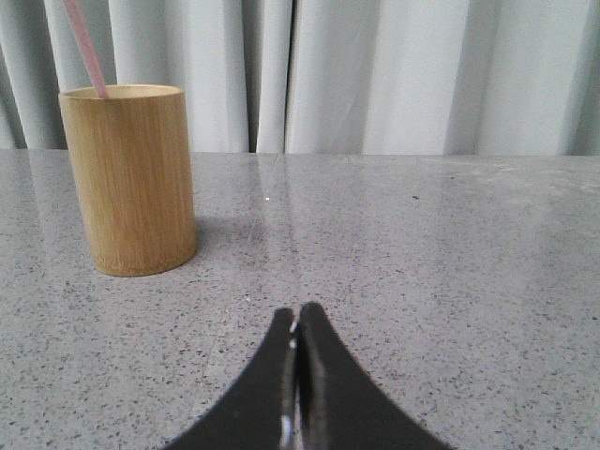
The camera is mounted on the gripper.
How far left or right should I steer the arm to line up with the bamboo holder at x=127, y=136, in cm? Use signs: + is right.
-11.4

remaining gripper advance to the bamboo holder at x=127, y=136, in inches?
7.9

